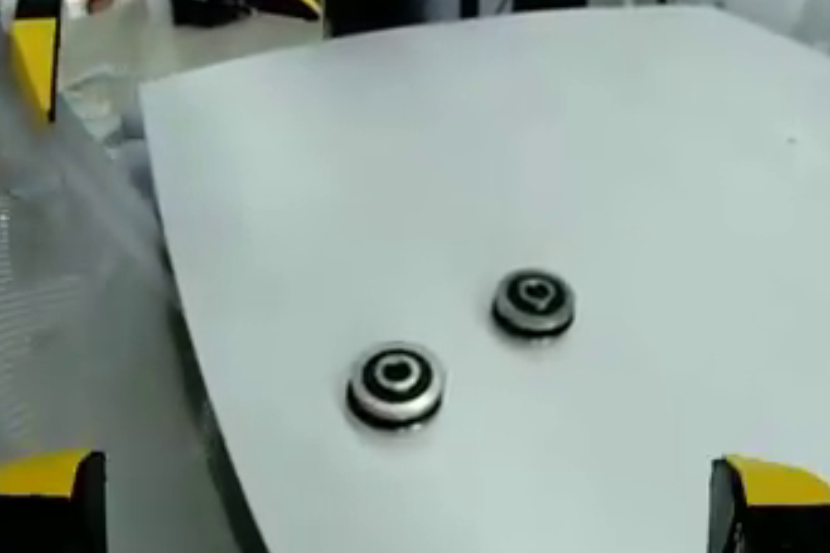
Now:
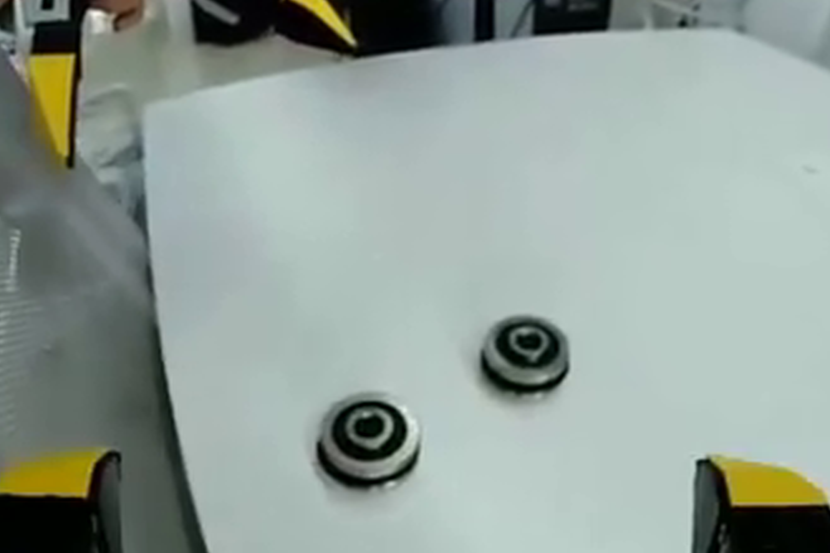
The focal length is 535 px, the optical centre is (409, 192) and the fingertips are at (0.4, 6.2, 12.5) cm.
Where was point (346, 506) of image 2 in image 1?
[378, 448]
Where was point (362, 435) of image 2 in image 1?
[390, 379]
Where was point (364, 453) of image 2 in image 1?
[393, 396]
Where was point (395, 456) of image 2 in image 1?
[422, 398]
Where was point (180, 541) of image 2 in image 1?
[214, 493]
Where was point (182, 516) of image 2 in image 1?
[210, 467]
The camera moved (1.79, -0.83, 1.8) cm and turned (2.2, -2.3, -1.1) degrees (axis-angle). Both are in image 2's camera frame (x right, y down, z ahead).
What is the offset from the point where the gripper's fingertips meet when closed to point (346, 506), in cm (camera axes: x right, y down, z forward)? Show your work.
In image 1: (378, 448)
Lens distortion: too large to triangulate
Depth ~ 18.9 cm
Right of the camera ~ -2.5 cm
Down from the camera ~ 12.7 cm
Offset = (right, down, depth) - fingertips = (-2.5, 12.7, 18.9) - (0.4, 6.2, 12.5) = (-2.9, 6.5, 6.4) cm
Between the fingers? no
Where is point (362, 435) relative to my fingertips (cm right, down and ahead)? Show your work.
In image 1: (390, 379)
Lens distortion: large, but it has little effect on this depth
With the camera's turn undone = (390, 379) rotated by (-2.2, 2.3, 1.1) degrees = (408, 402)
Parallax in x = 408 - 362 = 46 px
Pixels from centre = 408 - 409 = -1 px
Depth = (focal length * move right - pixels from centre * move ahead) / parallax = (535 * 1.79 - (-1) * 1.8) / 46 = (957.65 - (-1.8)) / 46 = 959.45 / 46 = 20.9 cm
Right of the camera ~ -2.0 cm
Down from the camera ~ 10.3 cm
Offset = (right, down, depth) - fingertips = (-2.0, 10.3, 20.9) - (0.4, 6.2, 12.5) = (-2.4, 4.1, 8.4) cm
Between the fingers? no
